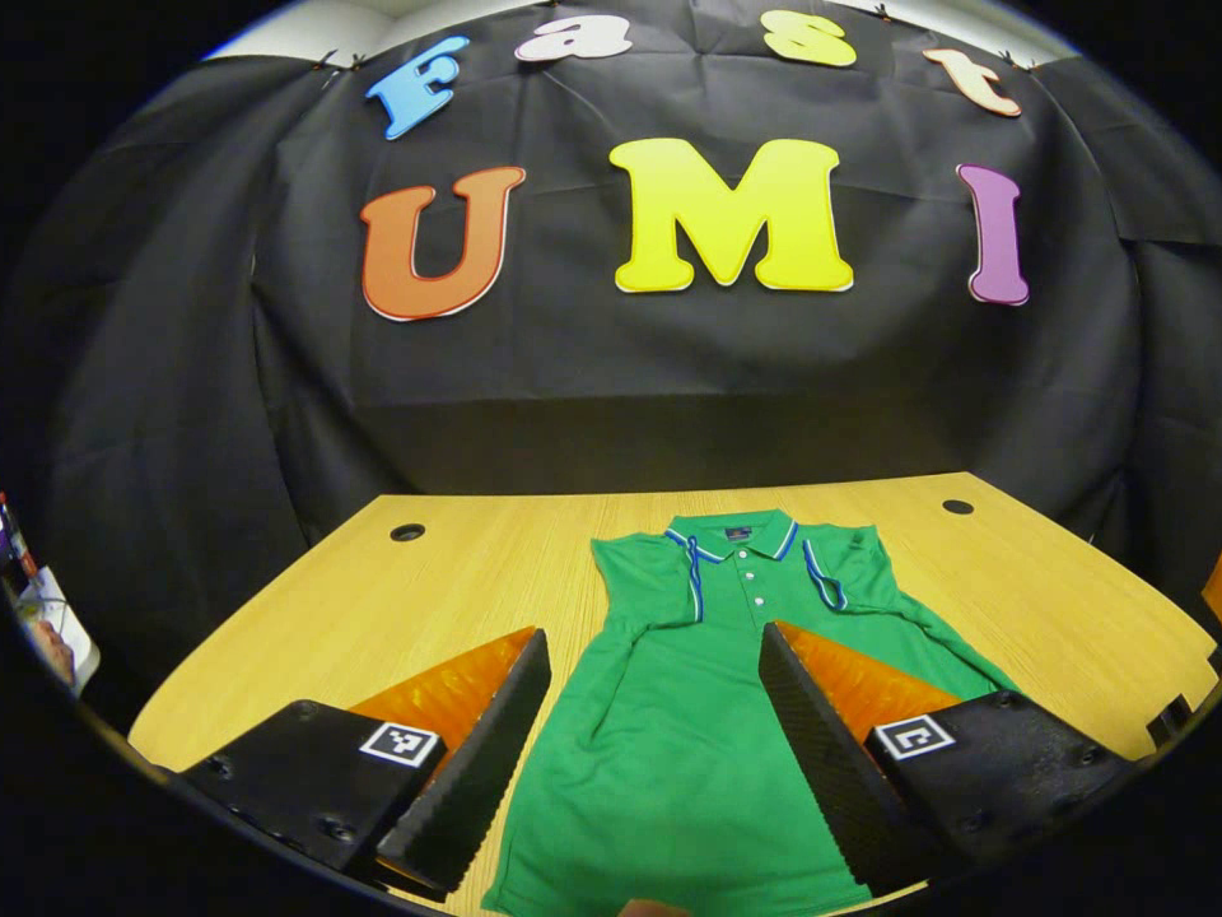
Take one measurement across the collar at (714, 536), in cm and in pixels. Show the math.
Actual size ≈ 16.8 cm
Opposite edges: (670, 537), (796, 535)
Apparent size = √((796 - 670)² + (537 - 535)²) = 126 px
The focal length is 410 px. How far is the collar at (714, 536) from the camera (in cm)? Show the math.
Distance = focal length × actual size / apparent size = 410 × 16.8 / 126 = 54.7 cm
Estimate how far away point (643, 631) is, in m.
0.36
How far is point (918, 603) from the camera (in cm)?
33.3
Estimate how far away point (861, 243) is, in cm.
49.5
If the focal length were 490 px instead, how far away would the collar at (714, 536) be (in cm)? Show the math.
Distance = focal length × actual size / apparent size = 490 × 16.8 / 126 = 65.3 cm
